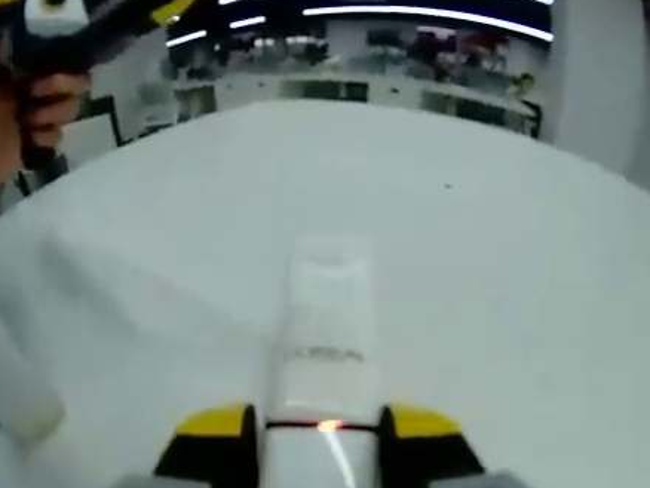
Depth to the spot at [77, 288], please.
approx. 18.7 cm

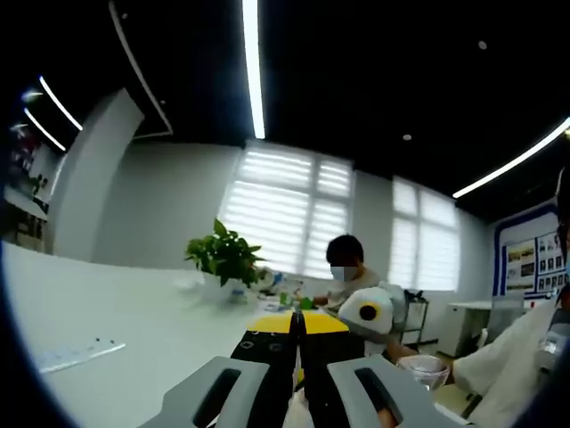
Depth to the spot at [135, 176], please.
approx. 227.7 cm

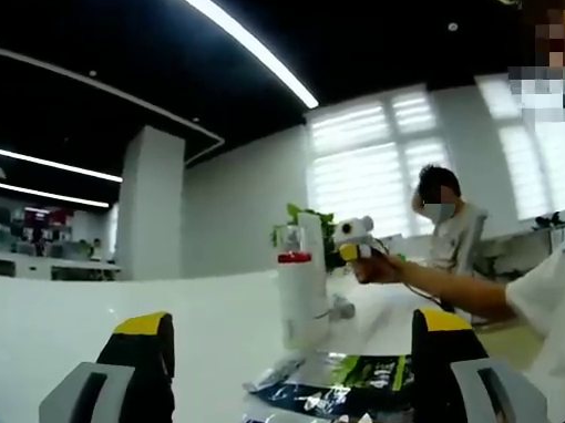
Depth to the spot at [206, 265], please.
approx. 351.8 cm

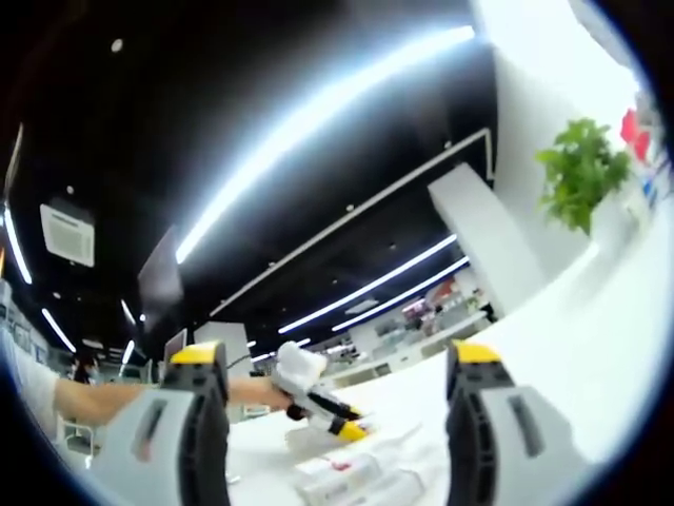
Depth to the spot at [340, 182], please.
approx. 263.4 cm

